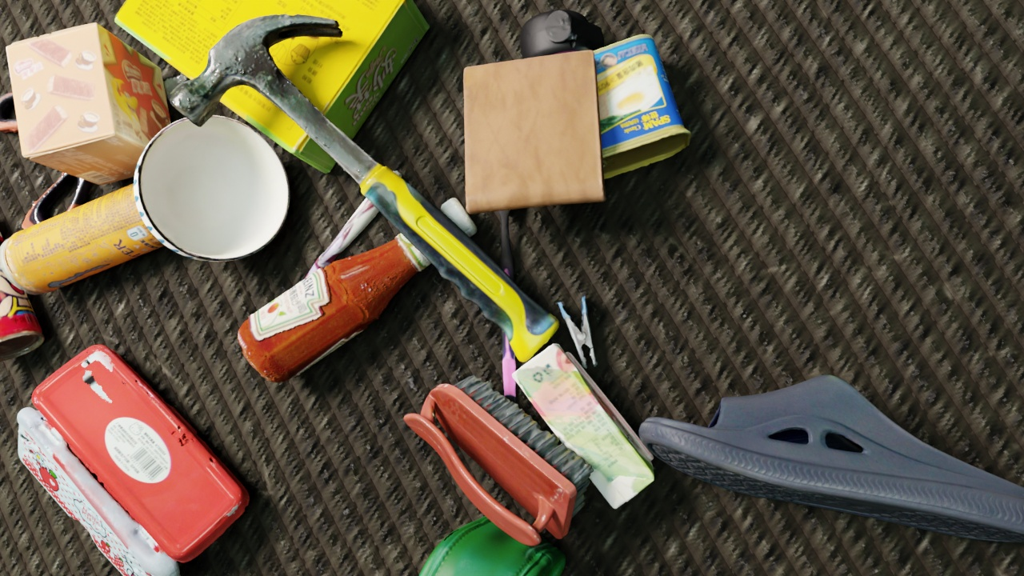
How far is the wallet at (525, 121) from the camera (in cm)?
53.5
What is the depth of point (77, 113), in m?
0.571
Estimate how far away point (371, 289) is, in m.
0.559
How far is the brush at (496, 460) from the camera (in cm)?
53.8
